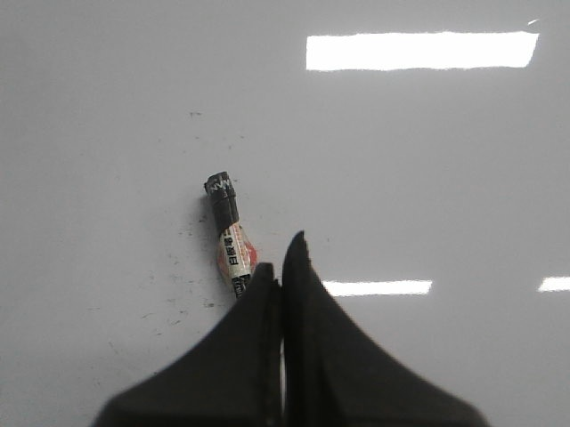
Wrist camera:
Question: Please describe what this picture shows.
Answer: A marker-like object with a black end and a patterned label rests on a shiny pale grey surface, with dark gripper fingers reaching in from the bottom and bright light reflections around it.

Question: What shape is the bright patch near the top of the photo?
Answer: It is a long, thin rectangle.

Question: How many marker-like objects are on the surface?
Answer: Just one

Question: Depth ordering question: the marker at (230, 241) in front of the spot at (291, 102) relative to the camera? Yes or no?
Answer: yes

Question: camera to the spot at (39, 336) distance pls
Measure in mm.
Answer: It's roughly 321 mm from the lens.

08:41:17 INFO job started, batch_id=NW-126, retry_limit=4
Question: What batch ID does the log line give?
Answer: NW-126

